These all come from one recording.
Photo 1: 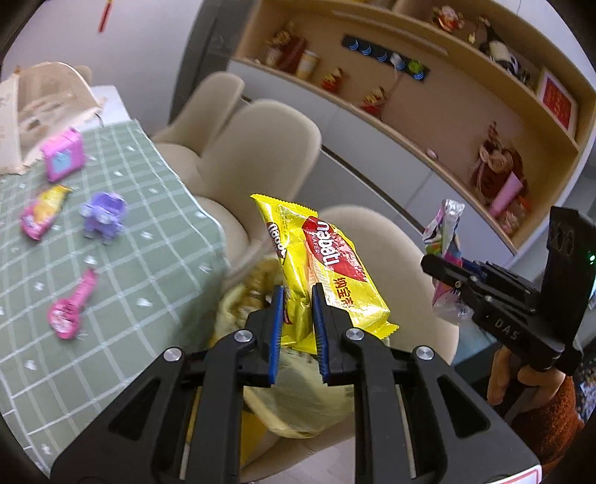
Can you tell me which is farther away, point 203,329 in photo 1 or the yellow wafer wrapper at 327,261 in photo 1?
point 203,329 in photo 1
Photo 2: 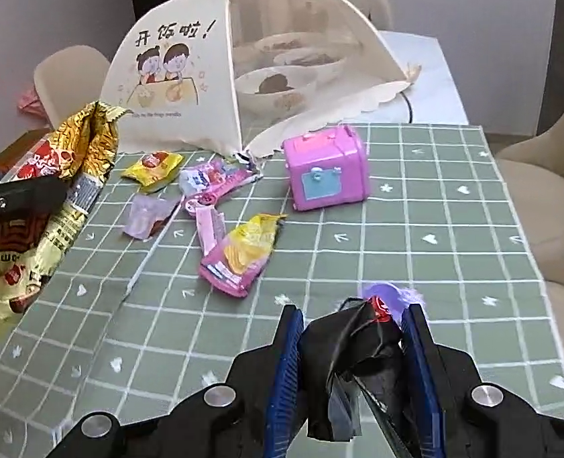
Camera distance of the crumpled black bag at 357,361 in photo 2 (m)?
0.100 meters
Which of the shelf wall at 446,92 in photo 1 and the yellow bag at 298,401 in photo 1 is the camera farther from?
the shelf wall
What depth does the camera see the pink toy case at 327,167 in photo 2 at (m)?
0.452 meters
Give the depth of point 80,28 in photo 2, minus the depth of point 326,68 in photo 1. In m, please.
1.561 meters
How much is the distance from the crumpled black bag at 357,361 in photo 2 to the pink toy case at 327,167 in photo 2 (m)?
0.368 meters
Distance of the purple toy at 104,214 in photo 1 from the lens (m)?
0.222 meters
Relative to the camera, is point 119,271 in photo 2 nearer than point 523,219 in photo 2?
yes
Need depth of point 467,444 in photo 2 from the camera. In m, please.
0.063 meters
